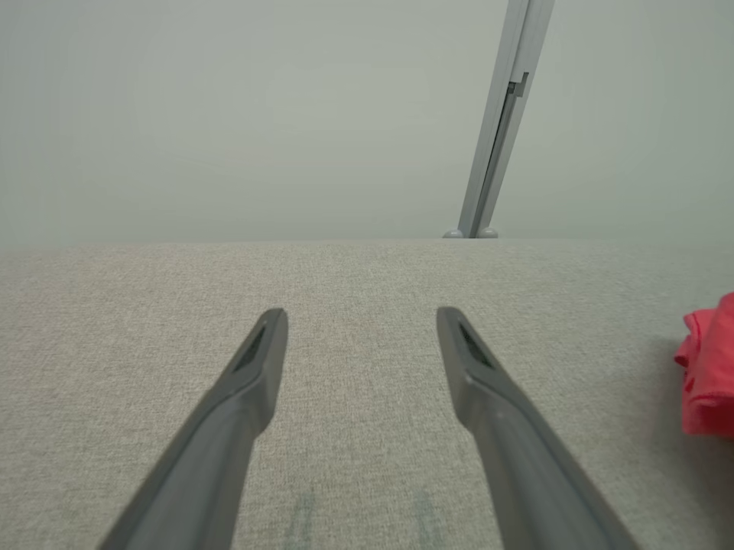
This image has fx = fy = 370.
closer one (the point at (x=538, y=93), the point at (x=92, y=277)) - The point at (x=92, y=277).
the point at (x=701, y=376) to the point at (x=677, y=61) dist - 68.2 centimetres.
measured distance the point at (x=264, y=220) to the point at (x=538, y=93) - 49.0 centimetres.
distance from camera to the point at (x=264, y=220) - 64.5 centimetres.
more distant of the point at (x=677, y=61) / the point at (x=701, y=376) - The point at (x=677, y=61).
